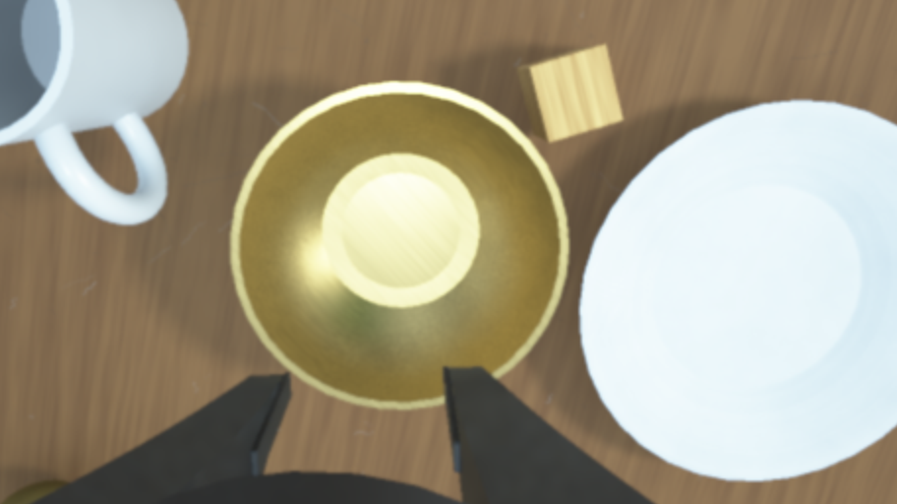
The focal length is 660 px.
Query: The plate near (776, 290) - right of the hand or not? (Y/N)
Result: Y
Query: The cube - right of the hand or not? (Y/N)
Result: Y
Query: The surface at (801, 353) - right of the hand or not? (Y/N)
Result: Y
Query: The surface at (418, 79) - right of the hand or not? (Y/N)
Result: Y
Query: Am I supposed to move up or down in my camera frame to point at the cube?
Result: up
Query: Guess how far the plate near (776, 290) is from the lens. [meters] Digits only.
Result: 0.300
